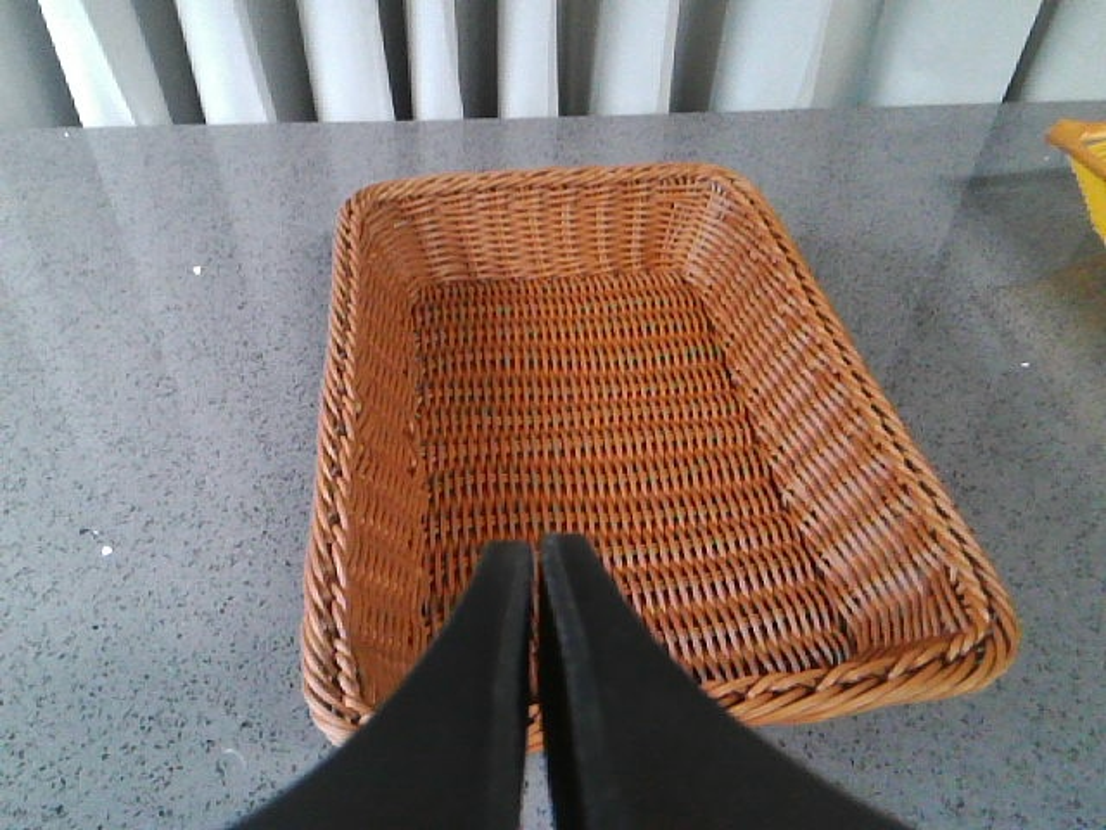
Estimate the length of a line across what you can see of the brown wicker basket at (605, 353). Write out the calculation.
Real size: about 23.9 cm
Edge pixels: (319, 460), (907, 436)
Apparent size = sqrt((907 - 319)^2 + (460 - 436)^2) = 588 px
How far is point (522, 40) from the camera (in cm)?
66.2
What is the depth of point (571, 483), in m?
0.395
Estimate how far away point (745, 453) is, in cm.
41.4
